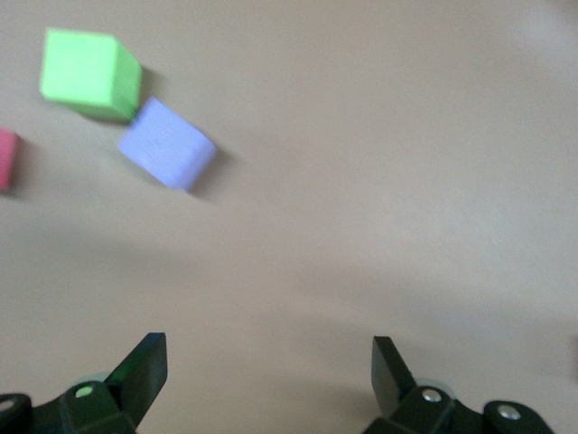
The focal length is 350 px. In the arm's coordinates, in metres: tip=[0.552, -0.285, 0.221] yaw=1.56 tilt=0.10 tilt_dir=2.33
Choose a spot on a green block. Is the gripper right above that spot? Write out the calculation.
Green block: pixel (91, 74)
Spot straight below the gripper: (268, 274)
Error right in the image ~ -0.156 m
Error up in the image ~ 0.194 m
Image right, in the arm's axes = (cos(yaw), sin(yaw)) = (cos(1.56), sin(1.56)) = (0.011, 1.000)
Image up, in the arm's axes = (-sin(yaw), cos(yaw)) = (-1.000, 0.011)
Move = error right * image right + error up * image up = -0.156 * (0.011, 1.000) + 0.194 * (-1.000, 0.011) = (-0.196, -0.154) m
Target = tip + move = (0.552, -0.285) + (-0.196, -0.154) = (0.356, -0.439) m
Length of the move = sqrt((-0.196)**2 + (-0.154)**2) = 0.249 m
Lined up (within 0.02 m)? 0.249 >= 0.02, so no
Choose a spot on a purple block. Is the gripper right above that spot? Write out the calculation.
Purple block: pixel (161, 142)
Spot straight below the gripper: (268, 274)
Error right in the image ~ -0.095 m
Error up in the image ~ 0.133 m
Image right, in the arm's axes = (cos(yaw), sin(yaw)) = (cos(1.56), sin(1.56)) = (0.011, 1.000)
Image up, in the arm's axes = (-sin(yaw), cos(yaw)) = (-1.000, 0.011)
Move = error right * image right + error up * image up = -0.095 * (0.011, 1.000) + 0.133 * (-1.000, 0.011) = (-0.134, -0.094) m
Target = tip + move = (0.552, -0.285) + (-0.134, -0.094) = (0.418, -0.379) m
Length of the move = sqrt((-0.134)**2 + (-0.094)**2) = 0.164 m
Lined up (within 0.02 m)? 0.164 >= 0.02, so no
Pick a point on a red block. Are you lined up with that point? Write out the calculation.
Red block: pixel (9, 137)
Spot straight below the gripper: (268, 274)
Error right in the image ~ -0.265 m
Error up in the image ~ 0.150 m
Image right, in the arm's axes = (cos(yaw), sin(yaw)) = (cos(1.56), sin(1.56)) = (0.011, 1.000)
Image up, in the arm's axes = (-sin(yaw), cos(yaw)) = (-1.000, 0.011)
Move = error right * image right + error up * image up = -0.265 * (0.011, 1.000) + 0.150 * (-1.000, 0.011) = (-0.153, -0.263) m
Target = tip + move = (0.552, -0.285) + (-0.153, -0.263) = (0.399, -0.548) m
Length of the move = sqrt((-0.153)**2 + (-0.263)**2) = 0.304 m
Lined up (within 0.02 m)? 0.304 >= 0.02, so no
